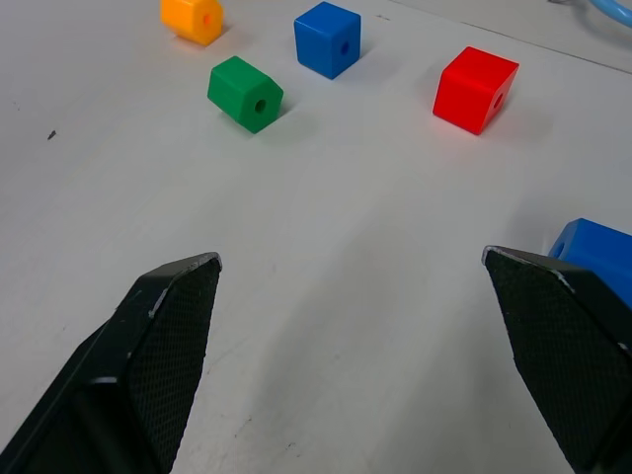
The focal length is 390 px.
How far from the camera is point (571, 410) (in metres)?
0.070

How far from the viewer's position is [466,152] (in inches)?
7.83

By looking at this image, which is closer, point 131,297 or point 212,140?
point 131,297

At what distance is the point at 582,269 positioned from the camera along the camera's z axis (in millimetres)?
75

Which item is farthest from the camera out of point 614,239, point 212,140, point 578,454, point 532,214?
point 212,140

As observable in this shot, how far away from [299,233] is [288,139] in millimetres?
61

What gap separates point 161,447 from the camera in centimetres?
6.6

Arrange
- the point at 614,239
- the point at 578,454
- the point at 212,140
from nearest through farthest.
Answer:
the point at 578,454, the point at 614,239, the point at 212,140

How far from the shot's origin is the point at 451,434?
125 mm

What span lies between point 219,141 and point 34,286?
0.112 meters

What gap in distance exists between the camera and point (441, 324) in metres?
0.149

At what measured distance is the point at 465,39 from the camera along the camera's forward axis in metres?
0.251

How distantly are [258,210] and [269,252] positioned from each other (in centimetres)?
2.4

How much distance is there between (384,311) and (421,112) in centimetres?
12.2

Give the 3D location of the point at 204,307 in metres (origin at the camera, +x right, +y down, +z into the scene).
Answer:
(-0.026, 0.018, 0.092)

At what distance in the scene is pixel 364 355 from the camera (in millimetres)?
145

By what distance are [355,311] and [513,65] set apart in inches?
5.76

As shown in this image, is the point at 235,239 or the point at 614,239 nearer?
the point at 614,239

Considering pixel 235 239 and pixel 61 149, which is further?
pixel 61 149

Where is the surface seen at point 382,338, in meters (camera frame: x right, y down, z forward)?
(0.026, 0.040, 0.149)

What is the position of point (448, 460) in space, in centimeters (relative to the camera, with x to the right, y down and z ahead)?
(4.2, 7.2, 12.1)

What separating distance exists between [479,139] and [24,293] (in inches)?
9.07

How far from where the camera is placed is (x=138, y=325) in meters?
0.063
